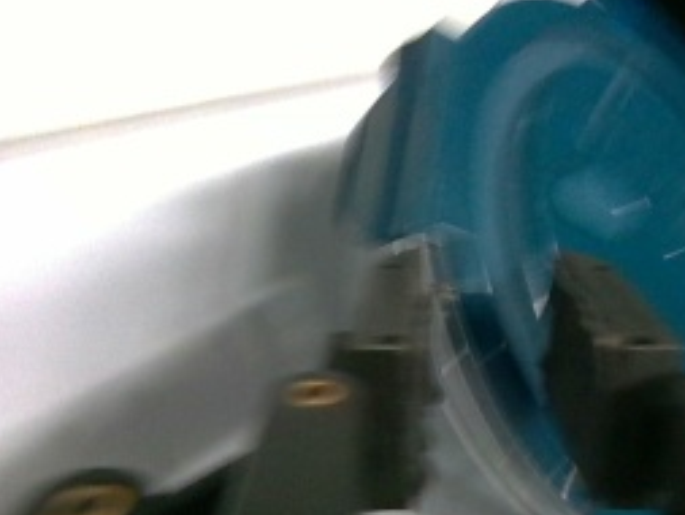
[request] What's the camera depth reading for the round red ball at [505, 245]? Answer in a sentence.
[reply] I can't find the round red ball in this picture.
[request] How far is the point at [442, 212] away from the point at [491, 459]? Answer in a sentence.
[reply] The straight-line distance between the point at [442, 212] and the point at [491, 459] is 44 mm.
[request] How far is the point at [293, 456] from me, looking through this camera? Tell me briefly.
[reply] The depth at the point at [293, 456] is 61 mm.
